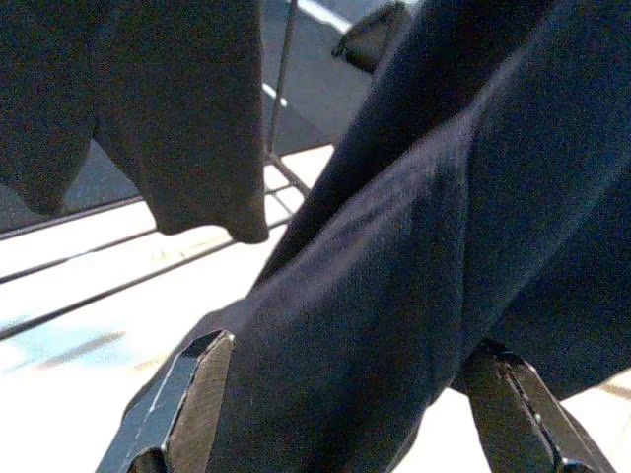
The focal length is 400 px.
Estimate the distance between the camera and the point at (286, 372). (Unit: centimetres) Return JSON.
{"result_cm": 10.1}

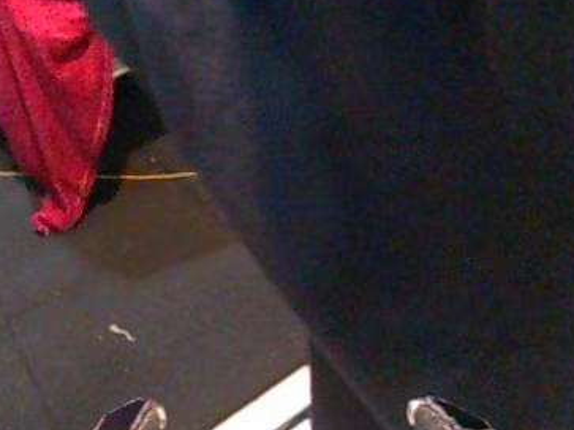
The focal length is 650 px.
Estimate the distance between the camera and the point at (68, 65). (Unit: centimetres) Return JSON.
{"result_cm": 117.7}

